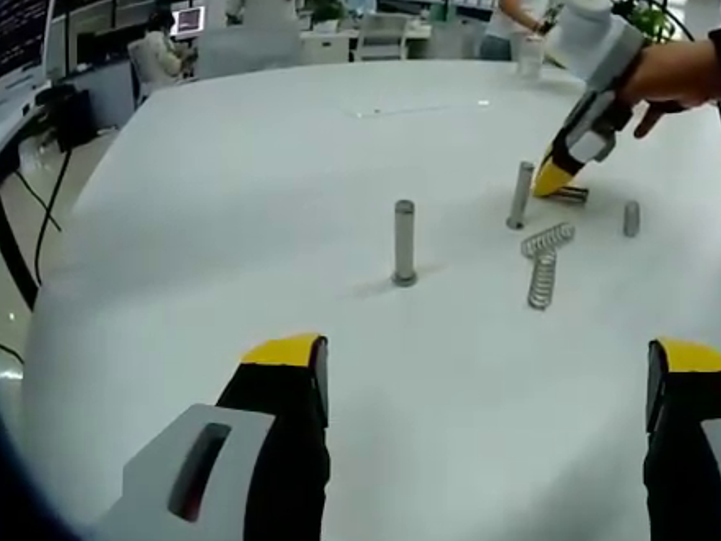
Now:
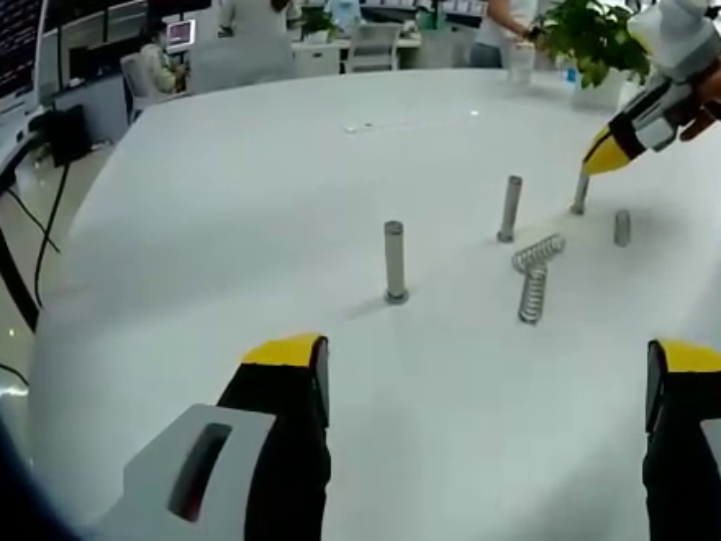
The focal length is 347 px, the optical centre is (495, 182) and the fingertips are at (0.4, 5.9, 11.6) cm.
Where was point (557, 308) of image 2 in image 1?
[565, 296]
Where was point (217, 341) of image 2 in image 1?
[219, 326]
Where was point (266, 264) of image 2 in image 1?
[271, 246]
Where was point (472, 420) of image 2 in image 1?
[478, 408]
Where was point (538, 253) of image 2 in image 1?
[547, 240]
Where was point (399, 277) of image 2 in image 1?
[407, 259]
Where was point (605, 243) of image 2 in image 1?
[614, 233]
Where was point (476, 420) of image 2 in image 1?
[481, 408]
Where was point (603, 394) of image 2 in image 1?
[605, 388]
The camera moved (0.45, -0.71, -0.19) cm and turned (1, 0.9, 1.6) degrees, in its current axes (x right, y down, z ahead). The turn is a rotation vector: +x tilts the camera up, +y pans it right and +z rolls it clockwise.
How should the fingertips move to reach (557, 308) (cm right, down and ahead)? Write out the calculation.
Match in image 1: (565, 296)
Lens distortion: small
Corrected for the turn = (565, 296) rotated by (-1, -0.9, -1.6) degrees = (563, 300)
Parallax in y = 300 - 308 = -8 px, too small to triangulate
Depth by eye ≈ 23.2 cm
Right of the camera ≈ 4.4 cm
Down from the camera ≈ 9.0 cm
Offset = (right, down, depth) - fingertips = (4.4, 9.0, 23.2) - (0.4, 5.9, 11.6) = (4.0, 3.1, 11.6) cm
Is that point where the fingertips would close? no
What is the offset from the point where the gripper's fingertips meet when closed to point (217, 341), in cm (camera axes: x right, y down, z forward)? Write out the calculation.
Match in image 1: (219, 326)
Lens distortion: too large to triangulate
Depth by eye ≈ 14.7 cm
Right of the camera ≈ -17.4 cm
Down from the camera ≈ 10.0 cm
Offset = (right, down, depth) - fingertips = (-17.4, 10.0, 14.7) - (0.4, 5.9, 11.6) = (-17.8, 4.1, 3.1) cm
Is that point where the fingertips would close? no
